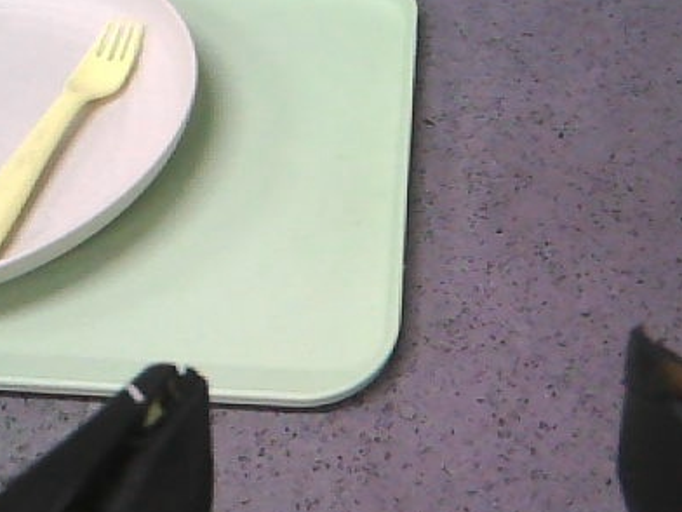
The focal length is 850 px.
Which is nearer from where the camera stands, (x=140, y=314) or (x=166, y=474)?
(x=166, y=474)

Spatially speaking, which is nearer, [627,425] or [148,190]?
[627,425]

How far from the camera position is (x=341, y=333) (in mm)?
334

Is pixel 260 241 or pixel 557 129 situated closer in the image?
pixel 260 241

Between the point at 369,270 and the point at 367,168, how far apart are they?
0.191 feet

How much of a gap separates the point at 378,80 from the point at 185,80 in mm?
95

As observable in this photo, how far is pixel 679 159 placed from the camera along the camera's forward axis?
0.391 meters

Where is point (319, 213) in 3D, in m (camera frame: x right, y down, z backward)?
(-0.009, -0.019, -0.372)

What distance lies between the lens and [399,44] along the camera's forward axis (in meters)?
0.442

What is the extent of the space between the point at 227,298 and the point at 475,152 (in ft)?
0.445

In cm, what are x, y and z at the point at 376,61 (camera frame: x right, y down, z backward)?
(1.8, -10.0, -43.5)

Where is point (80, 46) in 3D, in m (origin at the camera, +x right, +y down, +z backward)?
(-0.134, -0.108, -0.445)

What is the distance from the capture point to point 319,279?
0.351 metres

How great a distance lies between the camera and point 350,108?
0.413 m

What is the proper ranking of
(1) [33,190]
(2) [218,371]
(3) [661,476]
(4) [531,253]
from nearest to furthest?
(3) [661,476] < (2) [218,371] < (4) [531,253] < (1) [33,190]

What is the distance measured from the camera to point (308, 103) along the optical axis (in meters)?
0.417

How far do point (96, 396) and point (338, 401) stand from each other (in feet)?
0.288

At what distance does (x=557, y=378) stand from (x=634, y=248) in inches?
2.94

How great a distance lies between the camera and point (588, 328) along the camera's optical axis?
336 mm

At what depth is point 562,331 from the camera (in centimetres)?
33.5

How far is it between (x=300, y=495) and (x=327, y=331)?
2.48 inches

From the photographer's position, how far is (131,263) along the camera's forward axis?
14.16 inches

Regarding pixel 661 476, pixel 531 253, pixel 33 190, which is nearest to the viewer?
pixel 661 476
